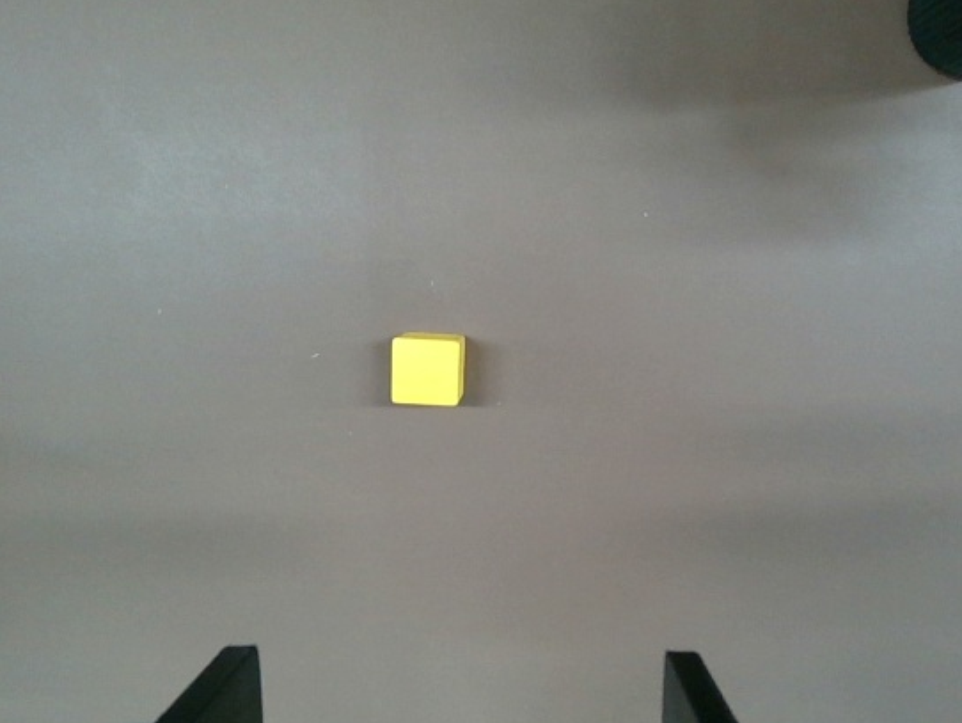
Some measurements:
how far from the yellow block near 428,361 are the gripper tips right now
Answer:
36.6 centimetres
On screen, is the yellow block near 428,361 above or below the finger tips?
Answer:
above
